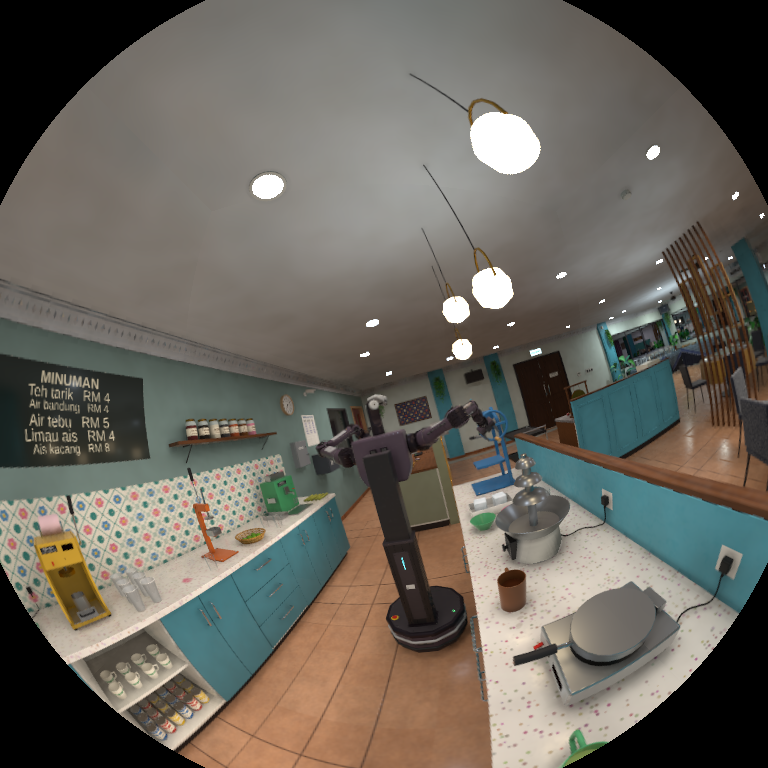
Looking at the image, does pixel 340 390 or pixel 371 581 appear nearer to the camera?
pixel 371 581

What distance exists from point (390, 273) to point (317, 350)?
164.2cm

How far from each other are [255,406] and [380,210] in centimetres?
253.0

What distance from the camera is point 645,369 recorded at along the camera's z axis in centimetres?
239.7

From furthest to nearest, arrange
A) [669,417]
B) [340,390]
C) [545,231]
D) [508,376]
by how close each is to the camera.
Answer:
[508,376], [340,390], [669,417], [545,231]

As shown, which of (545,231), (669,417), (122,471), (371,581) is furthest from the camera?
(669,417)

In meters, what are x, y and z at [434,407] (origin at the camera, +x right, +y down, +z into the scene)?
(1.434, 0.667, 7.129)

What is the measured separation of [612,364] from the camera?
5959mm

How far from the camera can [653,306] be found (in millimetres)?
5429

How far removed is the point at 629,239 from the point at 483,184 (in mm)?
2263

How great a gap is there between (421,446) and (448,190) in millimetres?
1421

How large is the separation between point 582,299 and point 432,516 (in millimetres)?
4418

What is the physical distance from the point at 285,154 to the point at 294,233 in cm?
51.3

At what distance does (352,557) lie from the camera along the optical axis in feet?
8.455

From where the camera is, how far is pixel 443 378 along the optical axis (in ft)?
23.109

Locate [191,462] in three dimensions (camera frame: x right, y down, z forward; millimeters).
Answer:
(-1621, 661, 1650)

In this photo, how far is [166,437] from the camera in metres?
1.470

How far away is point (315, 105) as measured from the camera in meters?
0.490

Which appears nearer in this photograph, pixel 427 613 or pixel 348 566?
pixel 427 613

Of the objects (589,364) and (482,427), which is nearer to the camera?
(482,427)

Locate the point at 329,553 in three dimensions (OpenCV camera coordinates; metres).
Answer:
(-0.569, 1.770, 2.217)

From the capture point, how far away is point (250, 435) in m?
2.329

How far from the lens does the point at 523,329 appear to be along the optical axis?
4.808 metres
